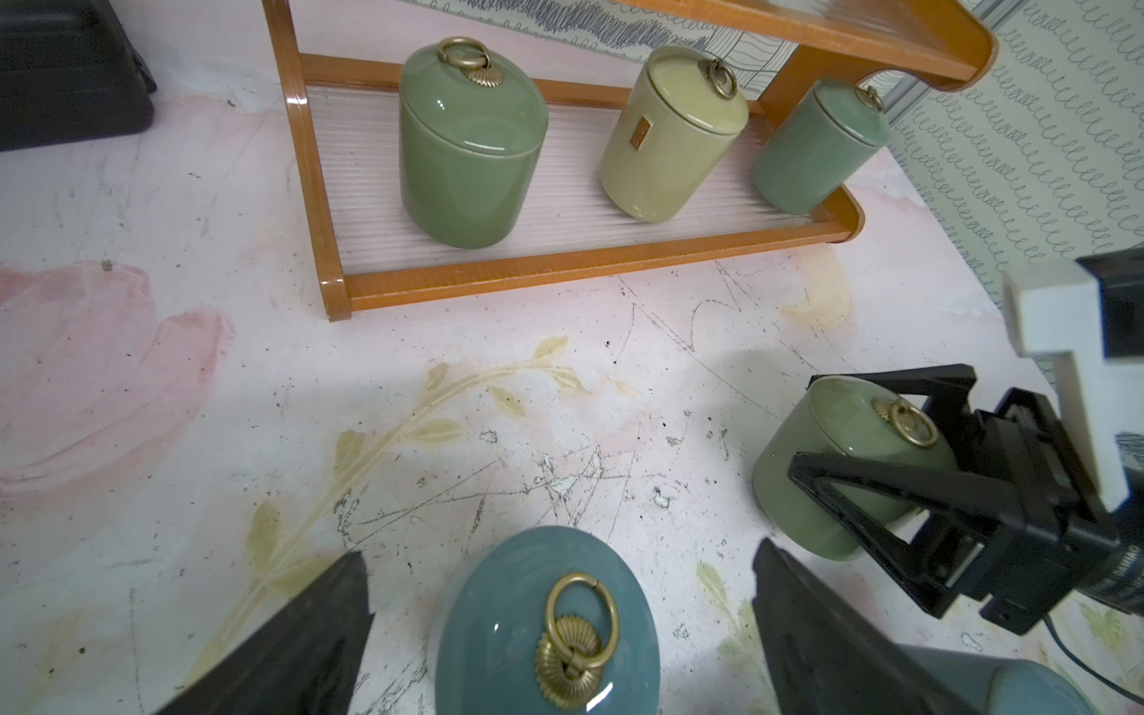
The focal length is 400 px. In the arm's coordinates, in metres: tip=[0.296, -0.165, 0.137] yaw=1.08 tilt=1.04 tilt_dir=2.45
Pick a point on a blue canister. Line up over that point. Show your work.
Blue canister: pixel (550, 584)
Where the gripper would land: (524, 581)
Gap right in the picture: about 0.008 m
Gap up in the picture: about 0.000 m
Picture right, in the arm's axes = (cos(yaw), sin(yaw)) = (cos(1.08), sin(1.08)) = (0.471, 0.882)
Picture up, in the arm's axes = (-sin(yaw), cos(yaw)) = (-0.882, 0.471)
Move = gap right * picture right + gap up * picture up = 0.008 * (0.471, 0.882) + 0.000 * (-0.882, 0.471) = (0.004, 0.007) m
Goal = tip + move = (0.296, -0.165) + (0.004, 0.007) = (0.300, -0.158) m
Length of the move = sqrt(0.004^2 + 0.007^2) = 0.008 m
Already lined up (within 0.02 m)? 0.008 < 0.02, so yes
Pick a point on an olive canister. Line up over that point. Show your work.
Olive canister: pixel (474, 112)
Where the gripper would land: (524, 581)
Gap right in the picture: about -0.040 m
Gap up in the picture: about 0.181 m
Picture right, in the arm's axes = (cos(yaw), sin(yaw)) = (cos(1.08), sin(1.08)) = (0.471, 0.882)
Picture up, in the arm's axes = (-sin(yaw), cos(yaw)) = (-0.882, 0.471)
Move = gap right * picture right + gap up * picture up = -0.040 * (0.471, 0.882) + 0.181 * (-0.882, 0.471) = (-0.178, 0.050) m
Goal = tip + move = (0.296, -0.165) + (-0.178, 0.050) = (0.118, -0.115) m
Length of the move = sqrt((-0.178)^2 + 0.050^2) = 0.185 m
Already lined up (within 0.02 m)? 0.185 >= 0.02, so no
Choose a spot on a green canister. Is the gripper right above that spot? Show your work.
Green canister: pixel (836, 130)
Where the gripper would land: (524, 581)
Gap right in the picture: about 0.246 m
Gap up in the picture: about 0.313 m
Picture right, in the arm's axes = (cos(yaw), sin(yaw)) = (cos(1.08), sin(1.08)) = (0.471, 0.882)
Picture up, in the arm's axes = (-sin(yaw), cos(yaw)) = (-0.882, 0.471)
Move = gap right * picture right + gap up * picture up = 0.246 * (0.471, 0.882) + 0.313 * (-0.882, 0.471) = (-0.160, 0.364) m
Goal = tip + move = (0.296, -0.165) + (-0.160, 0.364) = (0.136, 0.199) m
Length of the move = sqrt((-0.160)^2 + 0.364^2) = 0.398 m
Lined up (within 0.02 m)? 0.398 >= 0.02, so no
